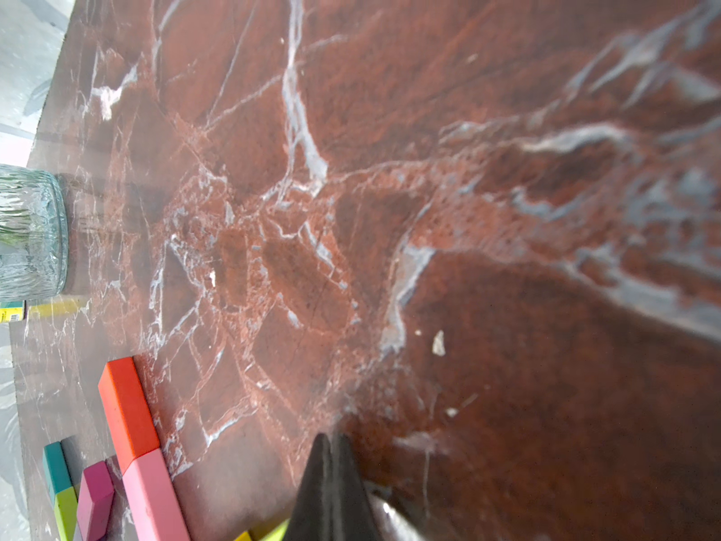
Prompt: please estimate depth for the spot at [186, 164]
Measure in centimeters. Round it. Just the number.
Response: 14

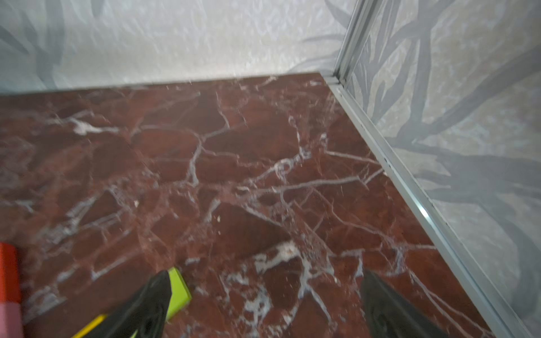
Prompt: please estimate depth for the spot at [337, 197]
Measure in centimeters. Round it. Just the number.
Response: 26

